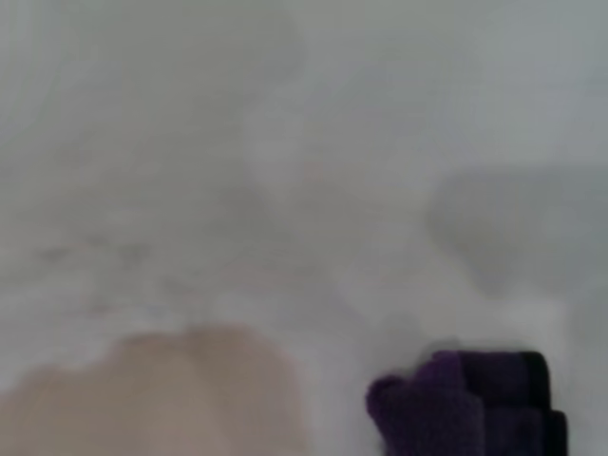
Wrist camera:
what is distance of the surface at [173, 17] to the camera
Answer in inches. 8.7
What distance separates the surface at [275, 43] from the surface at [142, 69] in inches? 2.0
is the camera less than 20 inches away from the surface at [142, 69]
True or false? True.
Please tell me the depth of the surface at [289, 256] as seen from the camera. Answer in inches. 8.3
Please tell me the depth of the surface at [388, 340] as seen from the camera. Answer in inches. 8.2
Distance of the surface at [256, 98] from the lens in inches? 8.5
